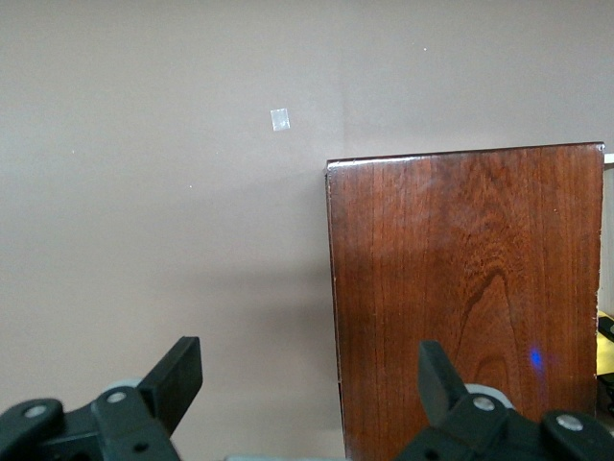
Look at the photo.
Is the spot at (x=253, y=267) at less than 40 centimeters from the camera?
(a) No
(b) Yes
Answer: a
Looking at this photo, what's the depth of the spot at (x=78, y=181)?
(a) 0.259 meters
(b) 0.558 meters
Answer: b
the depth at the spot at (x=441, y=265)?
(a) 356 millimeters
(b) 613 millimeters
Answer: a
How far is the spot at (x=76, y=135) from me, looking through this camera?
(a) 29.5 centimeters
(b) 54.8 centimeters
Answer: b
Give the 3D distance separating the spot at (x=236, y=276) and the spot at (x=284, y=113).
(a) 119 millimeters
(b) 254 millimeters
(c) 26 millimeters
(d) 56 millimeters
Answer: b
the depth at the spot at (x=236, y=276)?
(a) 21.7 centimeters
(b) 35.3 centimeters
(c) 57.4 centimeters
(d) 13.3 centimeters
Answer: c
